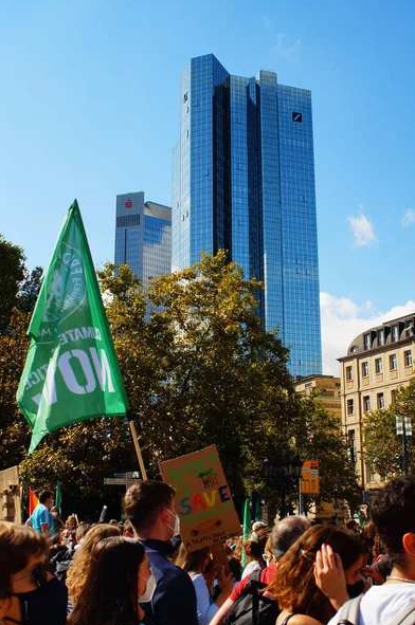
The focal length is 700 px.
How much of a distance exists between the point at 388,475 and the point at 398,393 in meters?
5.98

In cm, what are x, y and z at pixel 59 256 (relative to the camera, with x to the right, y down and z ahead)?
(-167, -64, 796)

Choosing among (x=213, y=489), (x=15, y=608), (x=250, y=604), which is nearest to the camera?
(x=15, y=608)

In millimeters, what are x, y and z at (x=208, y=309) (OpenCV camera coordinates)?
(22, -134, 29797)

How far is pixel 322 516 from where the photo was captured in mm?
78747

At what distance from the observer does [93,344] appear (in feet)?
24.6

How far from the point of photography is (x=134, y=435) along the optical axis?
6.26 meters

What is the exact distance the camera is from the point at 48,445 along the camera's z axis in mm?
29233

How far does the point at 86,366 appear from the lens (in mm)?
7346

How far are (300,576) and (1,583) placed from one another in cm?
144

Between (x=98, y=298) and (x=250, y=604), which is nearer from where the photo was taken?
(x=250, y=604)

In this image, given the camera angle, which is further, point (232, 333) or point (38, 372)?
point (232, 333)

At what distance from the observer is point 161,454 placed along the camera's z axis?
2643 cm

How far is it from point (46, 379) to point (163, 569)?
3841 millimetres

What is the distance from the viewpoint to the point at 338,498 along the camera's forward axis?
48.5 m

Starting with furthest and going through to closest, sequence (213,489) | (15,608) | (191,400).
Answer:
(191,400)
(213,489)
(15,608)

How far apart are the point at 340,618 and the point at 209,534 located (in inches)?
128

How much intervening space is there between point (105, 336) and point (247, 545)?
258 cm

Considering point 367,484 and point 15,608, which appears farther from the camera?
point 367,484

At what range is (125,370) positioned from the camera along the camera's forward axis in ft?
87.9

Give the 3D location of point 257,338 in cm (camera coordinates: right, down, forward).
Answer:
(219, 115, 3053)

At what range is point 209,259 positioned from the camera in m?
31.8

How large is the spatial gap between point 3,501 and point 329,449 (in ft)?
115
